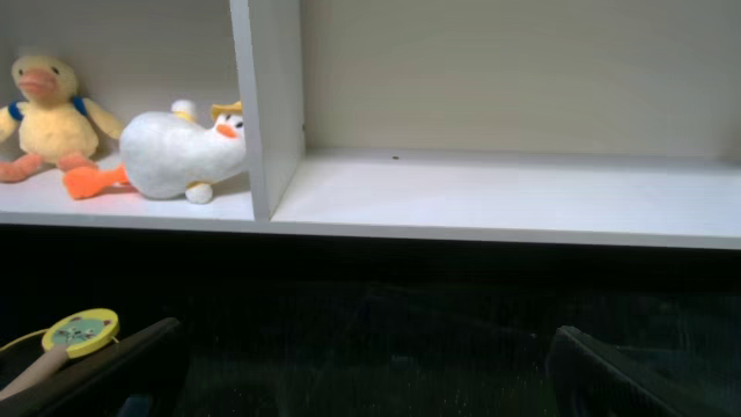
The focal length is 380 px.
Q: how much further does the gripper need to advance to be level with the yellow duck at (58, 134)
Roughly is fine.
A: Around 29 cm forward.
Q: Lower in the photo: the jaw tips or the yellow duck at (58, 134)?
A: The jaw tips are lower in the photo.
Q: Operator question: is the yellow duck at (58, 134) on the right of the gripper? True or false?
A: False
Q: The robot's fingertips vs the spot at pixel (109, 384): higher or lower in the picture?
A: The robot's fingertips are higher in the picture.
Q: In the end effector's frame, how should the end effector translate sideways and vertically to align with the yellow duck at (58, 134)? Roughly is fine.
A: The gripper should go 32 cm left and 4 cm down.
